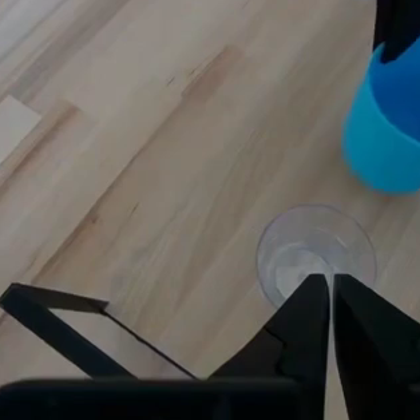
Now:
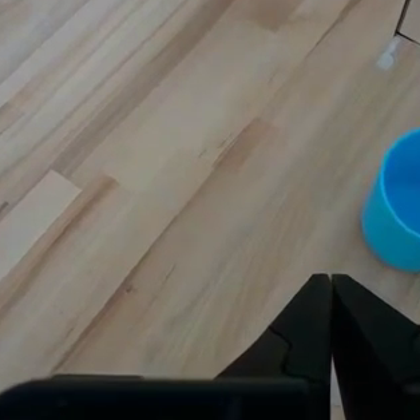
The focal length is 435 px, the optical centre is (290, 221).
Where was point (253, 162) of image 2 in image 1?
[224, 92]
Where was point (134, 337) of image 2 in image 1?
[101, 267]
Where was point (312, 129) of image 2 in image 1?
[285, 59]
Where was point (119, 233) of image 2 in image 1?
[84, 162]
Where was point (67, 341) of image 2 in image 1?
[32, 271]
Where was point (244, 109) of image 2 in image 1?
[214, 36]
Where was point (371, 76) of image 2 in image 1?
[347, 4]
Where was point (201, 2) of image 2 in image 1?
out of view
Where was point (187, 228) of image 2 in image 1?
[155, 158]
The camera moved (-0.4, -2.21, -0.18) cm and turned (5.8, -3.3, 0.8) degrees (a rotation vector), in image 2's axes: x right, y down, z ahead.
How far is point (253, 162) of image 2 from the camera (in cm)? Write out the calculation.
Same point in image 1: (224, 92)
Lens distortion: small
With the camera's turn undone = (224, 92) rotated by (-5.8, 3.3, -0.8) degrees = (249, 140)
Disparity in y = 140 - 162 = -22 px
Pixels from centre = 140 - 221 = -81 px
Depth = (focal length * move down - pixels from centre * move ahead) / disparity = (435 * (-2.21) - (-81) * (-0.18)) / (-22) = (-961.35 - 14.58) / (-22) = -975.93 / (-22) = 44.4 cm
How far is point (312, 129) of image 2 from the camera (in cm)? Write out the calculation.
Same point in image 1: (285, 59)
Lens distortion: small
With the camera's turn undone = (285, 59) rotated by (-5.8, 3.3, -0.8) degrees = (308, 107)
Disparity in y = 107 - 129 = -22 px
Pixels from centre = 107 - 221 = -114 px
Depth = (focal length * move down - pixels from centre * move ahead) / disparity = (435 * (-2.21) - (-114) * (-0.18)) / (-22) = (-961.35 - 20.52) / (-22) = -981.87 / (-22) = 44.6 cm
